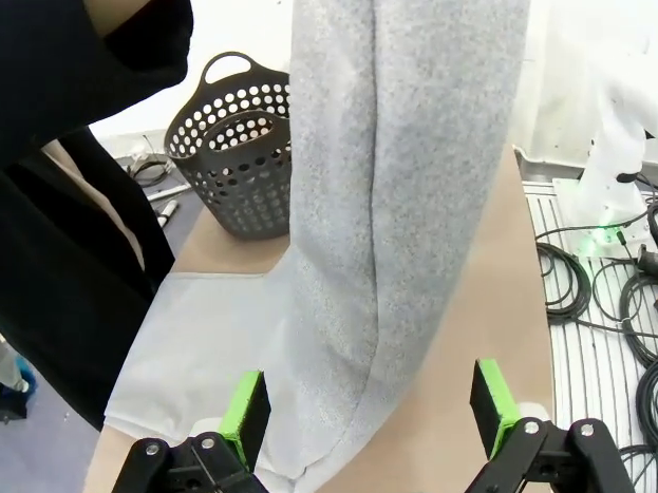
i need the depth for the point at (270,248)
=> 60.9 cm from the camera.
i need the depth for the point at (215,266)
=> 60.3 cm from the camera.
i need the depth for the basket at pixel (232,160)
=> 46.3 cm from the camera.
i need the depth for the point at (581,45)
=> 129.6 cm from the camera.
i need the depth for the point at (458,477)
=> 34.9 cm from the camera.
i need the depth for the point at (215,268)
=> 59.9 cm from the camera.
